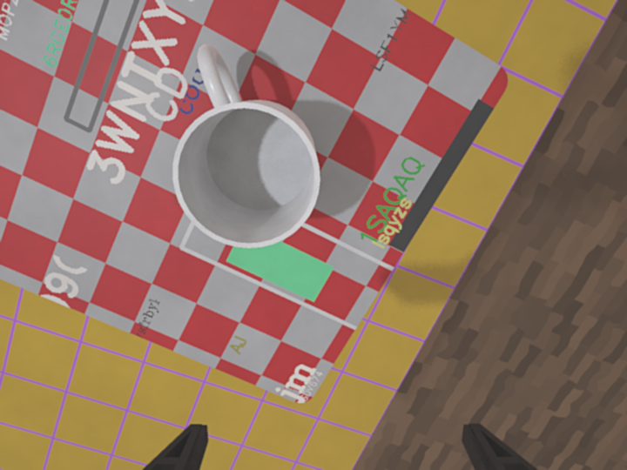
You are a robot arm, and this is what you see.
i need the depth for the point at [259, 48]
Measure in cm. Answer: 30.2cm
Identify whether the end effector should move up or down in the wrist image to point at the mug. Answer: up
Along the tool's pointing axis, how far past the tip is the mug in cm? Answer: 18.5cm
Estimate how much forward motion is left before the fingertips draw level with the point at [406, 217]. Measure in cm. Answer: 19.3cm
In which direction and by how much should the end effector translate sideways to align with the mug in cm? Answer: left: 5.9cm
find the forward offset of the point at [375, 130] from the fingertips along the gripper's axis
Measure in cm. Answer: 19.0cm
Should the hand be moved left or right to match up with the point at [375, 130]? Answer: right
